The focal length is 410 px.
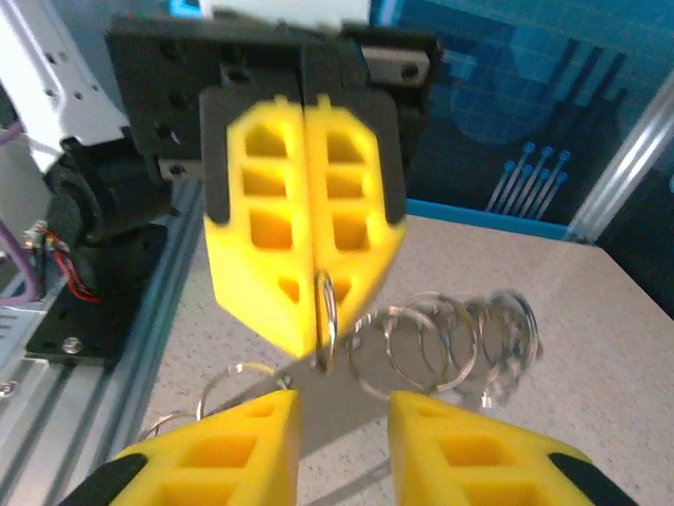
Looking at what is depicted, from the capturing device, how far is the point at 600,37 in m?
0.615

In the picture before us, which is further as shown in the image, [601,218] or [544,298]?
[601,218]

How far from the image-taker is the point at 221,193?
96 millimetres

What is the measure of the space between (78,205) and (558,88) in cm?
69.0

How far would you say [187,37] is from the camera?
10.8 cm

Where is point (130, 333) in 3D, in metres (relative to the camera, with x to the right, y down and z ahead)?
(-0.190, 0.069, 0.373)

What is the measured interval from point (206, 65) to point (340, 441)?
1.004 ft

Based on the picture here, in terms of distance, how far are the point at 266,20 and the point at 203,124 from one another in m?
0.063

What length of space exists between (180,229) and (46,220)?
0.175 meters

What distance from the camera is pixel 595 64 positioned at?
0.637 m

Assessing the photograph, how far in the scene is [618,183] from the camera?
0.742 meters

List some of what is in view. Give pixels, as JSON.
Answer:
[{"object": "keyring", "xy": [325, 311]}]

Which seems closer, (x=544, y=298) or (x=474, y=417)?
(x=474, y=417)

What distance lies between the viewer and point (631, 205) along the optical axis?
29.03 inches

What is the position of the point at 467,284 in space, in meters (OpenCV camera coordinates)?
(0.177, 0.037, 0.566)

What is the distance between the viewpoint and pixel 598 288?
0.645m

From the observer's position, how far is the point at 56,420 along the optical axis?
0.299 m

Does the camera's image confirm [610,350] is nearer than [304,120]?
No
